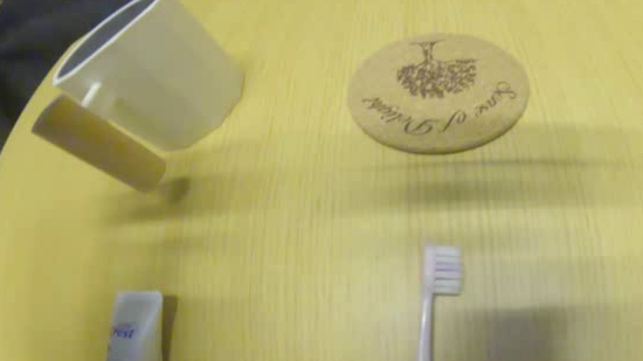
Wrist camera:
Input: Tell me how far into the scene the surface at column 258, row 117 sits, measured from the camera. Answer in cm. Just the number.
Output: 22.3
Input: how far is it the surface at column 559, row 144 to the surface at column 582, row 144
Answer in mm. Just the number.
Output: 12
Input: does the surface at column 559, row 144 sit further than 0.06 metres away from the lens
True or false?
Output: true
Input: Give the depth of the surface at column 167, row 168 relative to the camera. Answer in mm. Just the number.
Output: 234
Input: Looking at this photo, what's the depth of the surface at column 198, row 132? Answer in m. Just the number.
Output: 0.226
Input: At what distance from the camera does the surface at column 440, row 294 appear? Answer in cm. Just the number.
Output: 13.6
